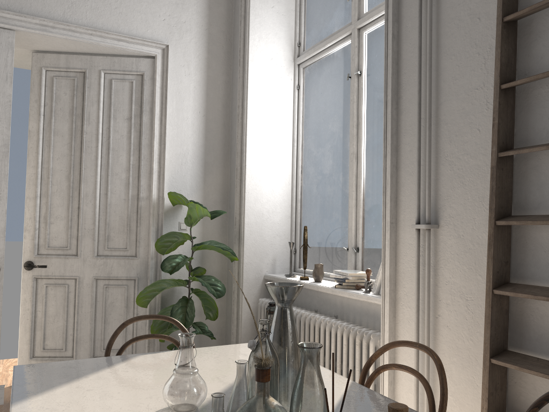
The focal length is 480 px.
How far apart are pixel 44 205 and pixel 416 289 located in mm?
3216

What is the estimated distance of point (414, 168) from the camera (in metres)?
2.31

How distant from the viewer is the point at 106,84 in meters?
4.12

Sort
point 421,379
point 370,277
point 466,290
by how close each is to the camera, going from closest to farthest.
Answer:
point 421,379 → point 466,290 → point 370,277

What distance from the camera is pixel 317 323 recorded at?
3182 mm

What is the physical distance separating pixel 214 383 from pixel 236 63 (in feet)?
11.0

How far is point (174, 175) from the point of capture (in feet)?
13.7

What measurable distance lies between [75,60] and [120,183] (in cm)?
112

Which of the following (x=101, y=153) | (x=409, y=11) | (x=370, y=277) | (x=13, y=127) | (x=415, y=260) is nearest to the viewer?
(x=415, y=260)

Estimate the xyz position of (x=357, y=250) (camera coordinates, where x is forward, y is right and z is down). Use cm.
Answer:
(347, 60, 30)

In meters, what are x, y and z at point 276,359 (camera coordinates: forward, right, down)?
(1.24, 0.01, 0.39)

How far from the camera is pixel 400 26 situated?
8.00ft

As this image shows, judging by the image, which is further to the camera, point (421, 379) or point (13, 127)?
point (13, 127)

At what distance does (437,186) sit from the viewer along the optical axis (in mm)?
2176

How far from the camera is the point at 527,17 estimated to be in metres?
1.81

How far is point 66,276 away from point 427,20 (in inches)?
133

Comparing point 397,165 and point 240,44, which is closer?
point 397,165

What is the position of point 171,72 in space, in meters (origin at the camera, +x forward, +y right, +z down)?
(4.20, -0.91, -1.22)

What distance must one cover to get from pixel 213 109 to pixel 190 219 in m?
1.14

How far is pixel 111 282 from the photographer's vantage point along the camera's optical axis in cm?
405

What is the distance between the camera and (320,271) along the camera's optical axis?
3.56 metres

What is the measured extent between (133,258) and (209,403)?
2.77 metres

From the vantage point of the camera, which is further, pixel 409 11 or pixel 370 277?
pixel 370 277
